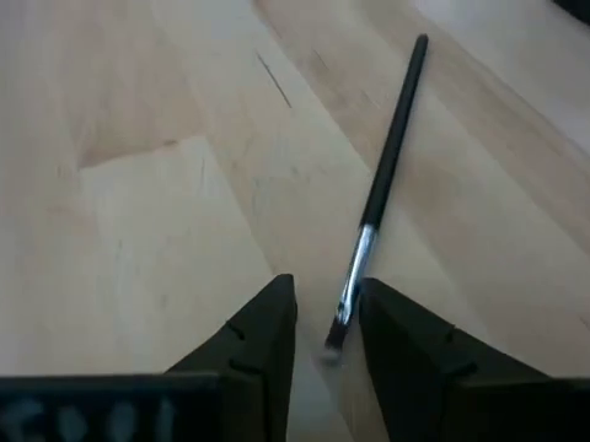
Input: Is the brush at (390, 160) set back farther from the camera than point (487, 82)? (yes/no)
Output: No
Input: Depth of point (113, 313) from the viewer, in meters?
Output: Close to 0.097m.
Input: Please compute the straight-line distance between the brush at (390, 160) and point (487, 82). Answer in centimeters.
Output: I get 5.7cm.
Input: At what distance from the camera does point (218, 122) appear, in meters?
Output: About 0.129m from the camera.
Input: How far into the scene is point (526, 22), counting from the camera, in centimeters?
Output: I'd say 16.3cm.
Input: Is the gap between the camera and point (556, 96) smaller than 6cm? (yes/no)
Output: No
